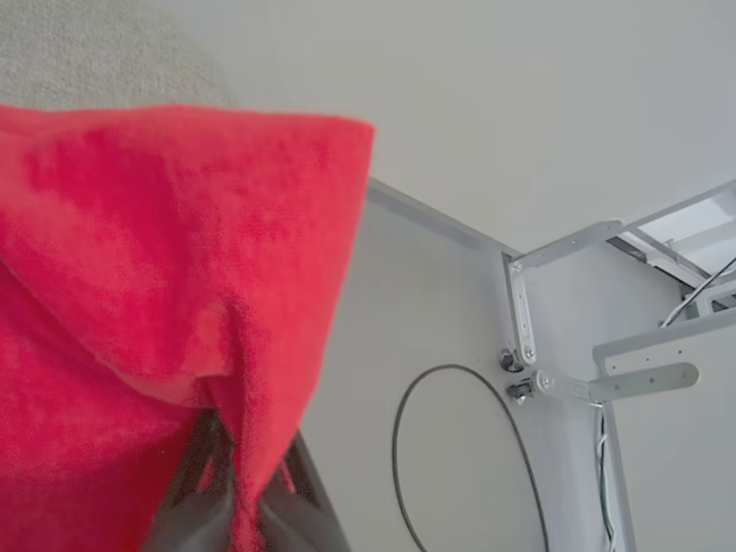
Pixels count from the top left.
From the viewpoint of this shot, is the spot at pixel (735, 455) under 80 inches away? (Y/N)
Y
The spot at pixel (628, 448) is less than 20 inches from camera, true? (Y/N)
N
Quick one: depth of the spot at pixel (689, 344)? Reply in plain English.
35 inches from the camera.
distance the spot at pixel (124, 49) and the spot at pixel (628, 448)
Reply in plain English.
35 inches
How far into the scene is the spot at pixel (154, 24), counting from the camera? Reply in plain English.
Depth: 13 inches.
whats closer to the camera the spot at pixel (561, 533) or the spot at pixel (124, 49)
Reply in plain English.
The spot at pixel (124, 49) sits closer.
